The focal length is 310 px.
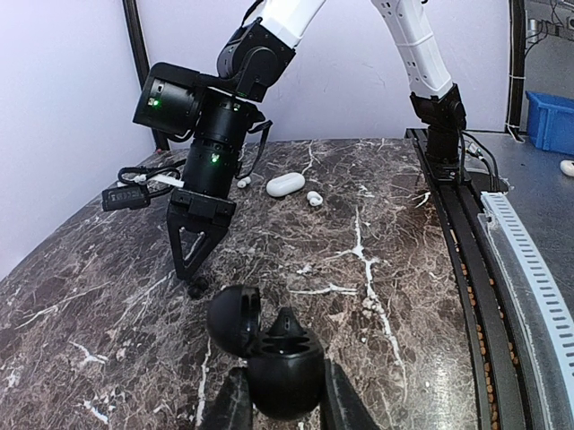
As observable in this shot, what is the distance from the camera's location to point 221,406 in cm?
6.9

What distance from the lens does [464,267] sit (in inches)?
12.16

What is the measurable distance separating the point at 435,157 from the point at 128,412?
1.913ft

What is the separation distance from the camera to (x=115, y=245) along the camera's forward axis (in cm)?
44.2

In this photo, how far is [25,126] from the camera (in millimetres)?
466

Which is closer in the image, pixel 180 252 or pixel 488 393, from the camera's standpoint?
pixel 488 393

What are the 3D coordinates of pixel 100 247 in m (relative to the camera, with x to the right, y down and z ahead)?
(-0.294, 0.051, 0.444)

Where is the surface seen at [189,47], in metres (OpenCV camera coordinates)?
(-0.250, -0.469, 0.744)

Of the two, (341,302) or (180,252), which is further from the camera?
(180,252)

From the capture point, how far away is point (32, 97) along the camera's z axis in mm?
471

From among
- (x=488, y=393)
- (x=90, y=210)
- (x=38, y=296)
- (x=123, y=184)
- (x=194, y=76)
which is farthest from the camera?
(x=90, y=210)

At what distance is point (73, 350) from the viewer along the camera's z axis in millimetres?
269

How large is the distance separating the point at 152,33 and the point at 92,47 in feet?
0.649

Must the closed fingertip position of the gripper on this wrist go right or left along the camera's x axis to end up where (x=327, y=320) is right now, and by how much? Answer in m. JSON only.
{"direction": "right", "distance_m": 0.043}

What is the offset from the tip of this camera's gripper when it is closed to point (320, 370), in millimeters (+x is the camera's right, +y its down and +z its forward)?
(9, -10, -12)

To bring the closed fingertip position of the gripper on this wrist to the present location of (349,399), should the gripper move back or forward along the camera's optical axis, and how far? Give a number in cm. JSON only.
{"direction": "back", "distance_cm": 2.3}

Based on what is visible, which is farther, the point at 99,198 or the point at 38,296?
the point at 99,198

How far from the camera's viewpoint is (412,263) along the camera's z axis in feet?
1.064

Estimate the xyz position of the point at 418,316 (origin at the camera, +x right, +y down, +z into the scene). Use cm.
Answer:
(13.2, 9.5, 26.2)

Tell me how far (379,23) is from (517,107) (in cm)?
41.0

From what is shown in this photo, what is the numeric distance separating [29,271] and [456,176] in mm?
758

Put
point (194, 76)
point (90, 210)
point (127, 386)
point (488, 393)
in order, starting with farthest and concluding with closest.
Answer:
1. point (90, 210)
2. point (194, 76)
3. point (127, 386)
4. point (488, 393)

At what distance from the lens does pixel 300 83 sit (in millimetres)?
730

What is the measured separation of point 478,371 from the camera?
197 mm

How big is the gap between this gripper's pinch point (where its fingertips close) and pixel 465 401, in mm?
190

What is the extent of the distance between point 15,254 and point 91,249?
221 mm

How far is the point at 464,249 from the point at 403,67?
51.1 cm
